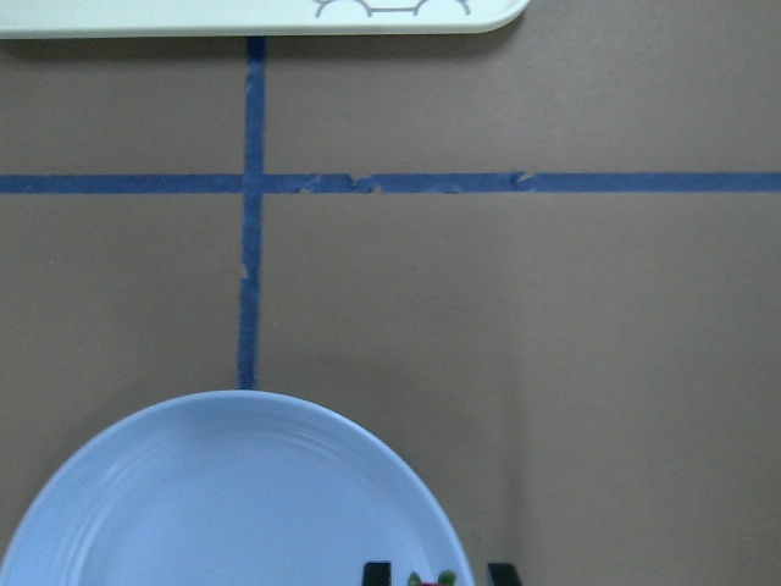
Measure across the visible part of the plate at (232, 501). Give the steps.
True span: about 16.2 cm
Edges: (44, 488), (426, 488)
Span in the image = 426 - 44 = 382 px
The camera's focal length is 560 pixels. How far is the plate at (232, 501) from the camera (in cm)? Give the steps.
Distance = focal length * true span / span in the image = 560 * 16.2 / 382 = 23.7 cm
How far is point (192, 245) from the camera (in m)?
0.28
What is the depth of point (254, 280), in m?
0.27
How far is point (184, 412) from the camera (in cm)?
24.6
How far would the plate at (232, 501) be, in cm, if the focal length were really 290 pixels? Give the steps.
Distance = focal length * true span / span in the image = 290 * 16.2 / 382 = 12.3 cm
